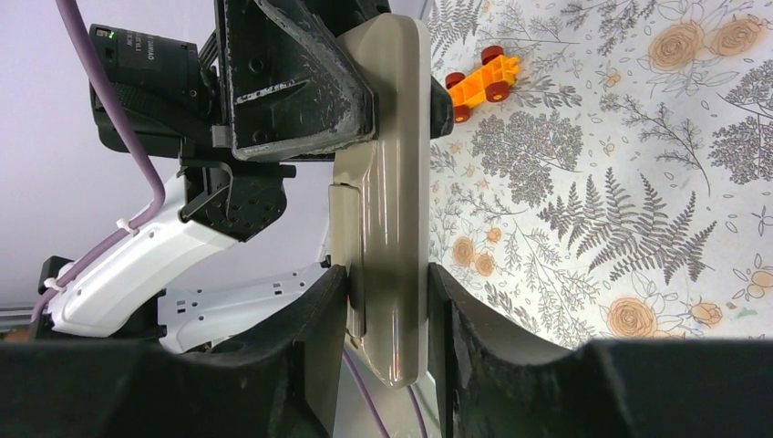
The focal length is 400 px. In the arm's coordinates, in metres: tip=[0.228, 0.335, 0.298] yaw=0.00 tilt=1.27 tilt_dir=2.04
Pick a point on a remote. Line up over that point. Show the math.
Remote: at (387, 173)
Spot straight below the gripper: (388, 271)
Error right in the picture ≈ 0.021 m
Error up in the picture ≈ 0.031 m
Picture right, in the arm's axes = (cos(yaw), sin(yaw)) = (cos(0.00), sin(0.00)) = (1.000, 0.000)
Picture up, in the arm's axes = (-sin(yaw), cos(yaw)) = (0.000, 1.000)
Move = error right × picture right + error up × picture up = 0.021 × (1.000, 0.000) + 0.031 × (0.000, 1.000) = (0.021, 0.031) m
New position = tip + move = (0.228, 0.335) + (0.021, 0.031) = (0.249, 0.366) m
Distance to move = √(0.021² + 0.031²) = 0.037 m
Lined up before the move (within 0.02 m)? 0.037 ≥ 0.02, so no
